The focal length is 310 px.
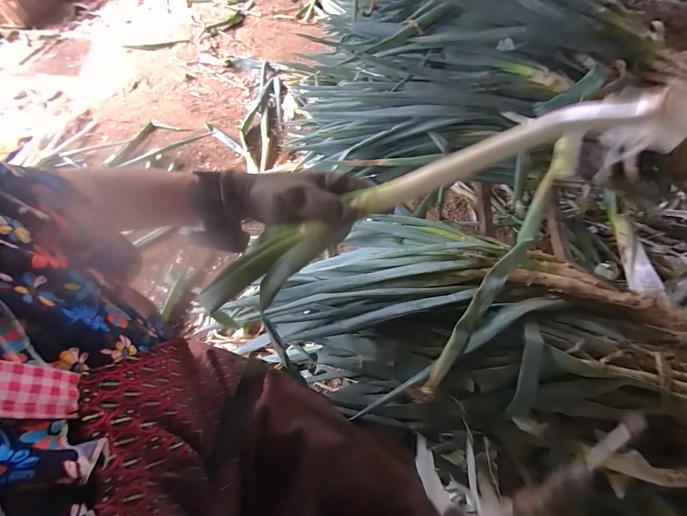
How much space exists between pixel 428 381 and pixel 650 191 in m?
0.835

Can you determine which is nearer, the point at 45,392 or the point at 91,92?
the point at 45,392

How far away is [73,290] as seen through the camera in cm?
20.9

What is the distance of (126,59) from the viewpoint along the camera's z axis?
150.9 cm

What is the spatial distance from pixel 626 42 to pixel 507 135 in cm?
65.4

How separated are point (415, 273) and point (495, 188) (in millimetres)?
900

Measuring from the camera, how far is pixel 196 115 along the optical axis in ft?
4.457

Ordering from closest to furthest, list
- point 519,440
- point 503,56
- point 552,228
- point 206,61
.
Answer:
point 519,440 < point 503,56 < point 552,228 < point 206,61

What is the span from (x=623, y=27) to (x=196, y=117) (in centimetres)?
143.7

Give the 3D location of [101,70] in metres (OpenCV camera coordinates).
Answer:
(-1.144, -0.884, 1.459)

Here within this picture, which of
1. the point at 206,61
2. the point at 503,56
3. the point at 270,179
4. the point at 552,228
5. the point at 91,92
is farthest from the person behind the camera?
the point at 206,61

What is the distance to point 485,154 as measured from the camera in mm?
327

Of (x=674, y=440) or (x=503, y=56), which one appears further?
(x=503, y=56)

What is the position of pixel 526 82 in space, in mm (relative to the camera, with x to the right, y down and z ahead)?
(409, -393, 690)

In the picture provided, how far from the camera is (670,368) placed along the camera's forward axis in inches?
20.93

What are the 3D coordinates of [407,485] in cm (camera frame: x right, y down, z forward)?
(8.3, 29.5, 40.1)

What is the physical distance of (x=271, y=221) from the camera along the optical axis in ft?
1.202

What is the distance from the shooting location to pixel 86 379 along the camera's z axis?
186 mm

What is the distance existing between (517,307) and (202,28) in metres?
2.049

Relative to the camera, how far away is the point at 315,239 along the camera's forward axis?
346 millimetres

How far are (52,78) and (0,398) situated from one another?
1918 millimetres

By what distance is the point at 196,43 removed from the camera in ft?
5.258

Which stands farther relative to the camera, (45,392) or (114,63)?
(114,63)
